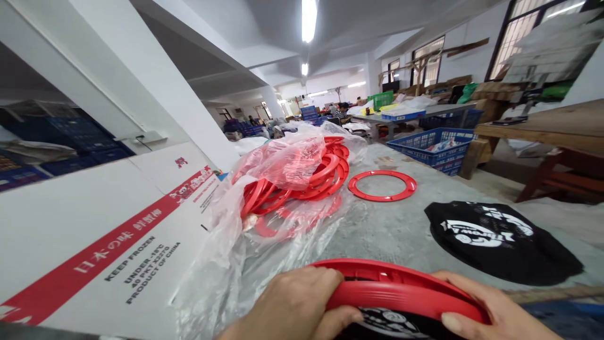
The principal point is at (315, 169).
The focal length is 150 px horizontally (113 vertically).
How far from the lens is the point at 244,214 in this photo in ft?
1.896

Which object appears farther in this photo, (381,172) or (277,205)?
(381,172)

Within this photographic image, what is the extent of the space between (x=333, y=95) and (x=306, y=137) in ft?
19.790

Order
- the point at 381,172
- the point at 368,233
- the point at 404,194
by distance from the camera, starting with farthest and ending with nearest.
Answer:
the point at 381,172, the point at 404,194, the point at 368,233

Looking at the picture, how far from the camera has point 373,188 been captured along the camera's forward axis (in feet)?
2.312

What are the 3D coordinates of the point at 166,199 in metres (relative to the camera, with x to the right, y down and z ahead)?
(-0.436, 0.115, 0.435)

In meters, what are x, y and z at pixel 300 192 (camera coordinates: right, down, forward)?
(-0.078, 0.146, 0.730)

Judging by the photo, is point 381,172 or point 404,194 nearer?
point 404,194

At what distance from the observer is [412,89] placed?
3.776m

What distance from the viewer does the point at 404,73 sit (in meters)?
4.344

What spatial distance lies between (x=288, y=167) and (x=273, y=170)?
0.070m

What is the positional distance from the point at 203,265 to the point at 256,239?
0.179 meters

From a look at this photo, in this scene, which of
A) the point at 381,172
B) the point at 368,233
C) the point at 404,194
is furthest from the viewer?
the point at 381,172

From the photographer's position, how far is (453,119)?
8.817 feet

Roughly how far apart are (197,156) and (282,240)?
0.567 m

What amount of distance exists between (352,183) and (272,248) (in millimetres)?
499

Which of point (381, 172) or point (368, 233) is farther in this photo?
point (381, 172)

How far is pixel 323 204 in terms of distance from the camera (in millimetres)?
594

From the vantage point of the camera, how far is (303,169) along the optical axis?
0.645m

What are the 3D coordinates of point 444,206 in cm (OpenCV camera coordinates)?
(44.7, 16.7, 51.6)

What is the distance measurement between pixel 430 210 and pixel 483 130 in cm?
124.6

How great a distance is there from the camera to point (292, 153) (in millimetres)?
719

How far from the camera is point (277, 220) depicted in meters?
0.583
